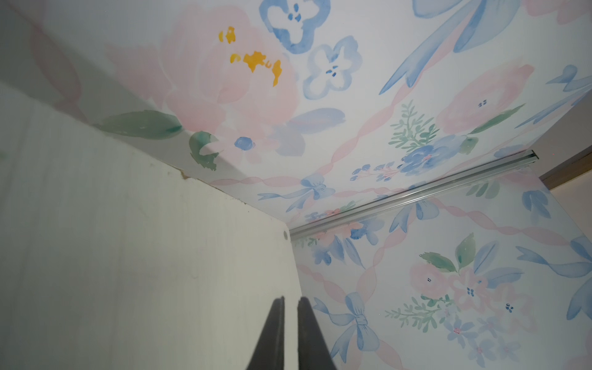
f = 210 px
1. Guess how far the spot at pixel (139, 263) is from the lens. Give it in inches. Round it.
4 in
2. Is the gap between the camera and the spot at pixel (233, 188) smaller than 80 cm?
Yes
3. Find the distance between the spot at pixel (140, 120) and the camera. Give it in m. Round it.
0.24 m
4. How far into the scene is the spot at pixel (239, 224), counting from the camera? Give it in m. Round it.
0.18 m
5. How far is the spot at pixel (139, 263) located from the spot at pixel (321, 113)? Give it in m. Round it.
0.27 m
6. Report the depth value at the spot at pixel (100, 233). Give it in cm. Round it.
8 cm
